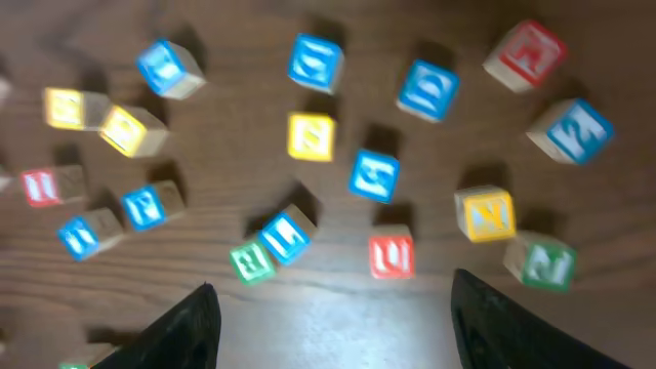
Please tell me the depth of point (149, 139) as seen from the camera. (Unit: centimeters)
26.6 cm
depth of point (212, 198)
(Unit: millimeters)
287 mm
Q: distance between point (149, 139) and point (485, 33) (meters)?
0.268 m
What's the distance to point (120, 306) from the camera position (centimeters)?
31.7 cm
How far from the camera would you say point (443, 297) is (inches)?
10.6 in
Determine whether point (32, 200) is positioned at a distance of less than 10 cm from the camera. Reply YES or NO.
NO
